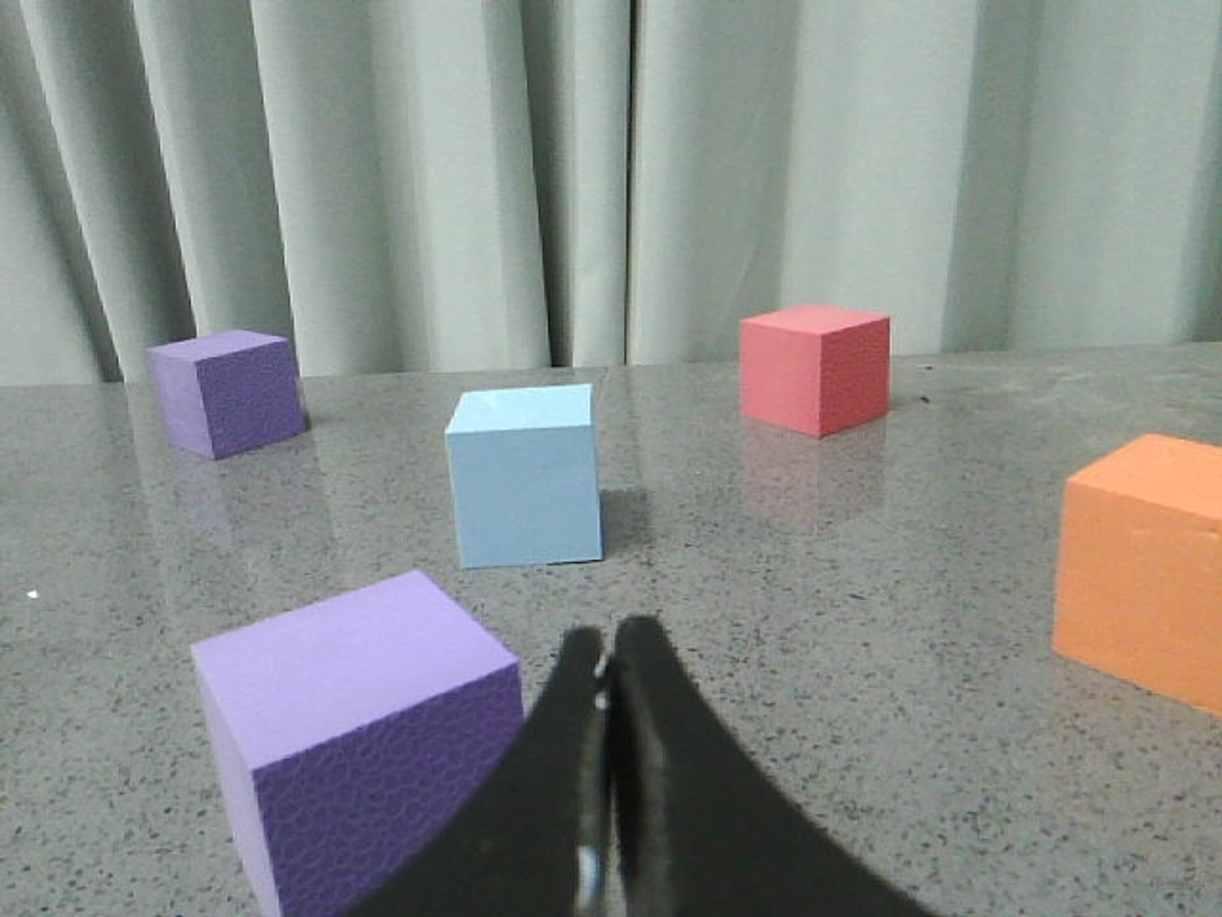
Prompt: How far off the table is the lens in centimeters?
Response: 17.9 cm

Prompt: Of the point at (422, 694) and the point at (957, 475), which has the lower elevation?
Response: The point at (957, 475)

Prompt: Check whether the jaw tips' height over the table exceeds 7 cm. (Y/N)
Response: Y

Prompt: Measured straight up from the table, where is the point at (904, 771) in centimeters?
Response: 0.0 cm

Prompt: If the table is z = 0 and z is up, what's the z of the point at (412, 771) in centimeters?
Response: 4.5 cm

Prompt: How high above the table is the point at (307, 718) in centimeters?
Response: 6.0 cm

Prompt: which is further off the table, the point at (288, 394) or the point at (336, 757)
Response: The point at (336, 757)

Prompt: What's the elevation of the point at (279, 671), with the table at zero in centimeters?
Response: 6.0 cm

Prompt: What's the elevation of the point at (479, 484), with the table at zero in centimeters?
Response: 3.7 cm

